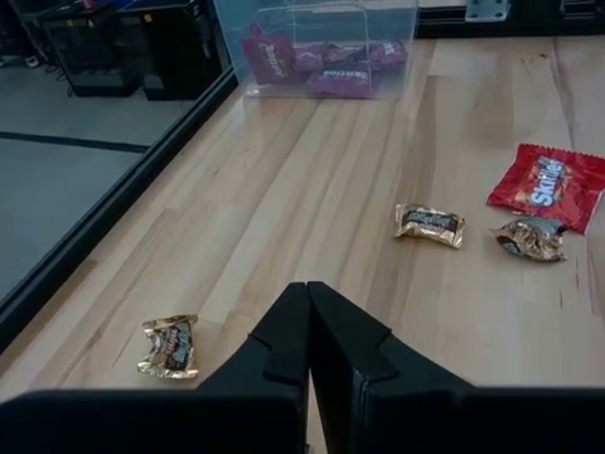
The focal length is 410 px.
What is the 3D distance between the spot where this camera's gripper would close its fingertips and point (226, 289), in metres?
0.21

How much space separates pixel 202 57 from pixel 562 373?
2.45 meters

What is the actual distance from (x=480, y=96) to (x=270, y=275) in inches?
12.96

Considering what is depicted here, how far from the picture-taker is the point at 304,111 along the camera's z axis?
19.56 inches

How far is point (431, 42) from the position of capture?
1.956 feet

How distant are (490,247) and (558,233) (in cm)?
4.4

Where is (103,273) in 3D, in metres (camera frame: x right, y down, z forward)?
(-0.171, 0.040, 0.336)

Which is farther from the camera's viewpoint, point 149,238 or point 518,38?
point 518,38

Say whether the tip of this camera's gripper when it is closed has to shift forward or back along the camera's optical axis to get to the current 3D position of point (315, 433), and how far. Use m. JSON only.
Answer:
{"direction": "forward", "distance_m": 0.119}

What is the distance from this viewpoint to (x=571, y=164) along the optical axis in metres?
0.35

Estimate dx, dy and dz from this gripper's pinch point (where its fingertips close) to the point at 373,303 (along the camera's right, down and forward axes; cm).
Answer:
(4.9, 3.3, 18.0)

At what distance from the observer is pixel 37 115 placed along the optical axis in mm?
2657

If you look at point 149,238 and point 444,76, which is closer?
point 149,238

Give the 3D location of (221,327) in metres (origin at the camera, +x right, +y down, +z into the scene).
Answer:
(-0.058, 0.072, 0.287)

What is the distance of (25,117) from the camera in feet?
8.69

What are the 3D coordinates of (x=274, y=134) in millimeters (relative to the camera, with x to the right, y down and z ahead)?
(-33, -106, 466)

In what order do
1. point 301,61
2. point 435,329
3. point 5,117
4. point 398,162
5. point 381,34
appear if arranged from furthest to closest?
point 5,117 > point 301,61 > point 381,34 > point 398,162 > point 435,329

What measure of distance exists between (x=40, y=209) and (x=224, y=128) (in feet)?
5.91

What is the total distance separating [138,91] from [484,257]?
2889 millimetres

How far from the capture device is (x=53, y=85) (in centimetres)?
302.5

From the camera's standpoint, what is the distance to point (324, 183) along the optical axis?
1.289ft

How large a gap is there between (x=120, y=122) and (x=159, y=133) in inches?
14.03

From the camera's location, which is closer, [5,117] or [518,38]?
[518,38]

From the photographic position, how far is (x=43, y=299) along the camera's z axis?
12.45 inches

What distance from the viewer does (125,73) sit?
2640mm

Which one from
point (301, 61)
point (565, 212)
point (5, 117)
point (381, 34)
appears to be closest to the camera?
point (565, 212)

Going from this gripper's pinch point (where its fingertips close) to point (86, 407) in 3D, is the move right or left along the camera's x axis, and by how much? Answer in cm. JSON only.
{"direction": "left", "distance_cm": 1.9}
